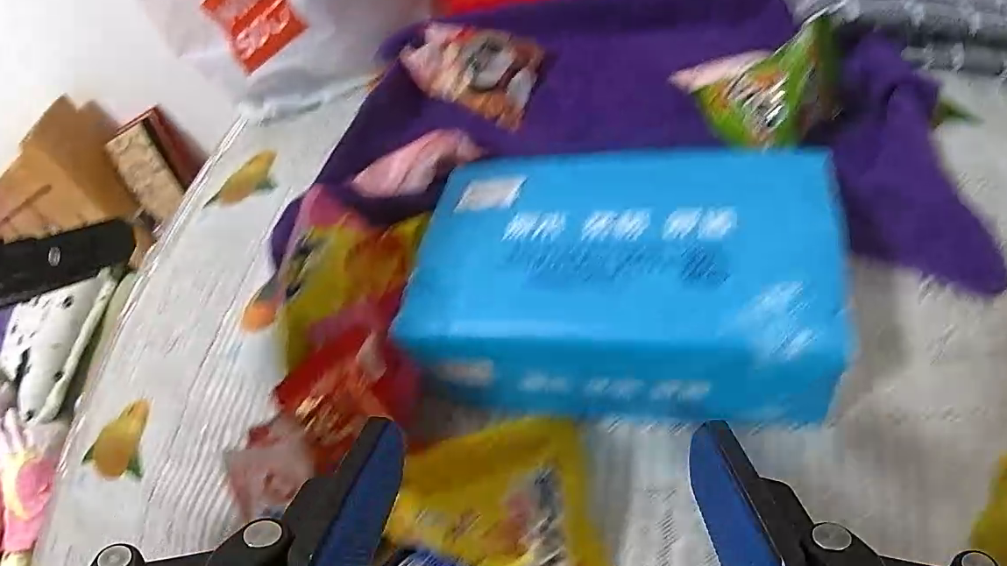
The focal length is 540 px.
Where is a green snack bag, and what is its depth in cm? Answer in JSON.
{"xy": [753, 97], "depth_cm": 23.0}
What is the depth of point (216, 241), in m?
0.37
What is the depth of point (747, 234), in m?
0.16
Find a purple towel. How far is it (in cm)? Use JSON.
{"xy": [616, 45], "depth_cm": 34.9}
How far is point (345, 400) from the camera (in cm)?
19.3
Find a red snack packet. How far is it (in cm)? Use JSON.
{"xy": [358, 374], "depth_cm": 19.6}
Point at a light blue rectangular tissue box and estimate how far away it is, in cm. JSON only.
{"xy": [621, 283], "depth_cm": 16.7}
